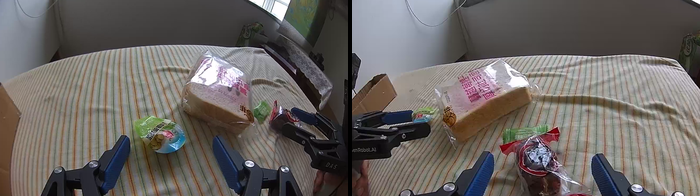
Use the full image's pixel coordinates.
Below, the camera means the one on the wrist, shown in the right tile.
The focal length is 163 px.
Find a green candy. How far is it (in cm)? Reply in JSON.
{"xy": [526, 132], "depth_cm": 16.5}
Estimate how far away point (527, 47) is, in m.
0.709
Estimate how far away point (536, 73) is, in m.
0.249
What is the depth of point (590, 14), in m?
0.545
